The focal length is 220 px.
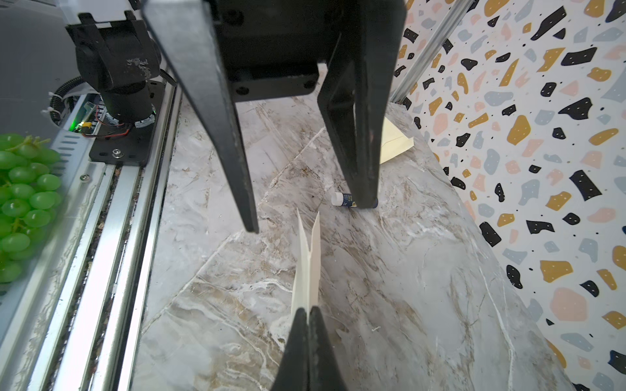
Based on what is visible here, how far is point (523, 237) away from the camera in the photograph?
508mm

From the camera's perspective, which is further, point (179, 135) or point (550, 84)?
point (550, 84)

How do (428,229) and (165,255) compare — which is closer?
(165,255)

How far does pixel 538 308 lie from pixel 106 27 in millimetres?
883

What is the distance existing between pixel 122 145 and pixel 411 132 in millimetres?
751

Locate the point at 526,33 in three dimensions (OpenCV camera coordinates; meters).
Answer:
(0.510, -0.350, 0.514)

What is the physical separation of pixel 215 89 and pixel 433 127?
80.6cm

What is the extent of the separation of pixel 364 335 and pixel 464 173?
53.7 centimetres

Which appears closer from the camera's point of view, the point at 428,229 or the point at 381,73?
the point at 381,73

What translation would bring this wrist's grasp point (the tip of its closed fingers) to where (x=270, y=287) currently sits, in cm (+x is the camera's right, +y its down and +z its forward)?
(-5.3, 7.7, 22.3)

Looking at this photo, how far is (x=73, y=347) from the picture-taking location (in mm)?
224

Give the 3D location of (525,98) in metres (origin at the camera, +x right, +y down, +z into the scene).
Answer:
(0.508, -0.206, 0.513)

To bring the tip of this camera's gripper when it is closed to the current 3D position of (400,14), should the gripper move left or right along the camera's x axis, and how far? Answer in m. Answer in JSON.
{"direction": "right", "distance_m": 0.037}

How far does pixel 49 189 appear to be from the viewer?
0.27m

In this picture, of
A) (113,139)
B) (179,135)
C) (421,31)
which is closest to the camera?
(113,139)

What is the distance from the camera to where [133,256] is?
28.2 cm

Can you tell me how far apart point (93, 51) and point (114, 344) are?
12.63 inches

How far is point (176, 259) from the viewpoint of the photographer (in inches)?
11.66

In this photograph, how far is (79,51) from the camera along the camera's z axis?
0.27 meters

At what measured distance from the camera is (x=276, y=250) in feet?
1.15

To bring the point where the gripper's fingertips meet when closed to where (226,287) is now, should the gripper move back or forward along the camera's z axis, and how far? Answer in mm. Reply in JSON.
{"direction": "forward", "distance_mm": 204}

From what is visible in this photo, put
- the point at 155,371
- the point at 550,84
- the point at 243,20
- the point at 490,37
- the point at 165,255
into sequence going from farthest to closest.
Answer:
the point at 490,37, the point at 550,84, the point at 165,255, the point at 155,371, the point at 243,20

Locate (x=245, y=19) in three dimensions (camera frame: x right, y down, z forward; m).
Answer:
(-0.024, -0.062, 0.084)

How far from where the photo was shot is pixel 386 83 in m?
0.09

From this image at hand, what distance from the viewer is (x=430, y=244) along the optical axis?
0.48 m

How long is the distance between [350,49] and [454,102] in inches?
28.91

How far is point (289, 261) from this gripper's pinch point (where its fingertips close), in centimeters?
25.9
